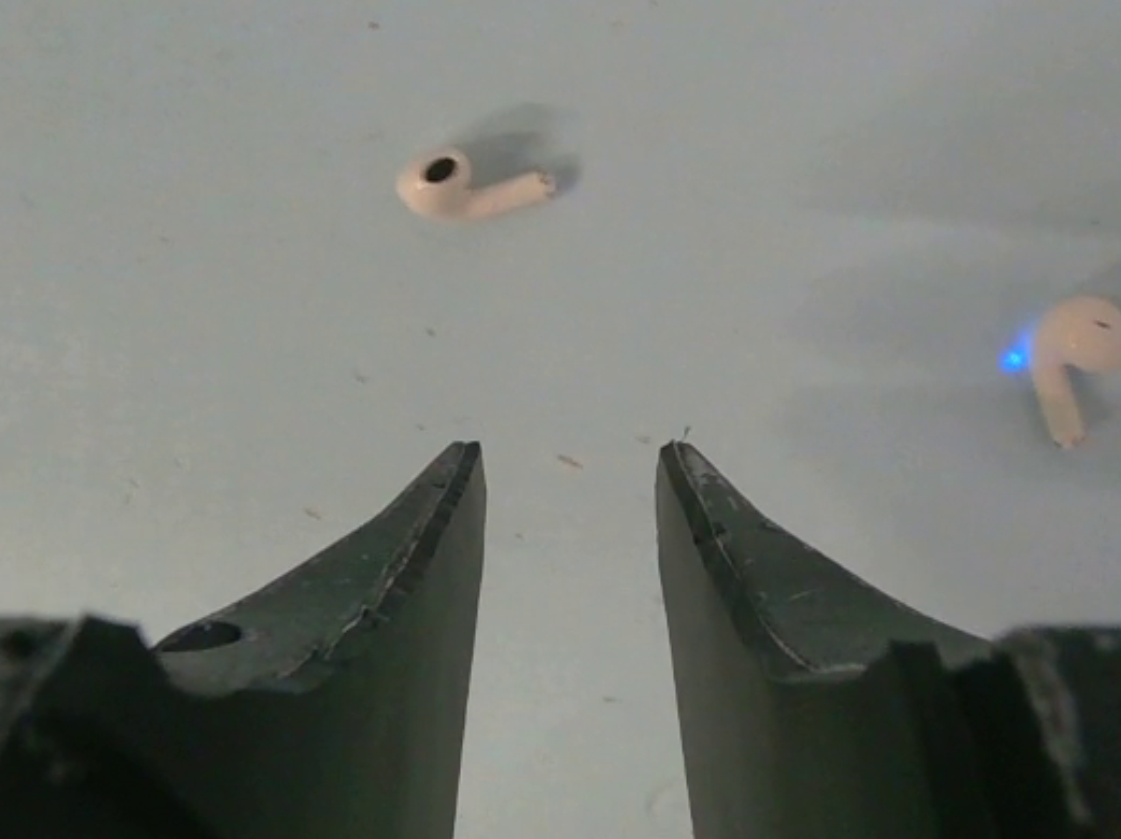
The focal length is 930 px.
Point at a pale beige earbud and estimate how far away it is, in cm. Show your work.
Pixel: (1081, 338)
Edge pixels: (1041, 413), (1106, 301)
Apparent size = sqrt((1106 - 1041)^2 + (413 - 301)^2) = 129 px
True size: about 2.6 cm
Depth = focal length * true size / apparent size = 930 * 2.6 / 129 = 18.7 cm
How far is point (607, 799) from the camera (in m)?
0.223
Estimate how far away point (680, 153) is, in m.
0.193
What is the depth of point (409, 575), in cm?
9.0
